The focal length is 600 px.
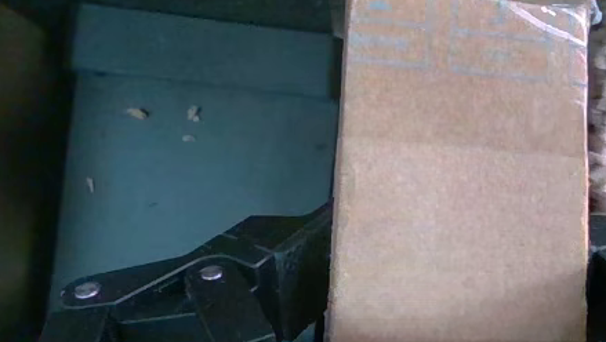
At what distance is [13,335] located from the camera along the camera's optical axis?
0.394 m

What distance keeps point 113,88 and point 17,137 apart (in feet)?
0.200

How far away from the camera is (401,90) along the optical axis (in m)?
0.121

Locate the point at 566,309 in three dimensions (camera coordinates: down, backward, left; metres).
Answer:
(0.028, -0.115, -0.053)

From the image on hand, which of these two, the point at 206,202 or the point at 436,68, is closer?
the point at 436,68

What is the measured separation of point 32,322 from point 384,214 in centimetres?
35.5

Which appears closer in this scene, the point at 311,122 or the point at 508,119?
the point at 508,119

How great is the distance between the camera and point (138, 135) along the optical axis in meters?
0.408

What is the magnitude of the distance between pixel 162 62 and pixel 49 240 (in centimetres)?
13.6

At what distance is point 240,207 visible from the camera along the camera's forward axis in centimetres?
40.5

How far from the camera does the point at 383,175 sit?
12.0 cm

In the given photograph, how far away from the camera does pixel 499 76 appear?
0.391ft

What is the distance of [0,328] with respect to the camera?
0.393 metres

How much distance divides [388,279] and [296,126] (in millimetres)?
282

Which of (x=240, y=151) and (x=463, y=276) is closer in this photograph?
(x=463, y=276)

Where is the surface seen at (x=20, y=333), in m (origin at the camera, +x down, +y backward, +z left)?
(0.098, -0.397, 0.168)

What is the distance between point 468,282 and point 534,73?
0.045 meters

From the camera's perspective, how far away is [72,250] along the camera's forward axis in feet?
1.353

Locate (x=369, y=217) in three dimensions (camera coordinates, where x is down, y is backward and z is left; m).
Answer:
(0.009, -0.119, -0.013)

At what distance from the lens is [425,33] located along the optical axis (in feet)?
0.397

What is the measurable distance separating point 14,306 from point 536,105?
0.371 metres
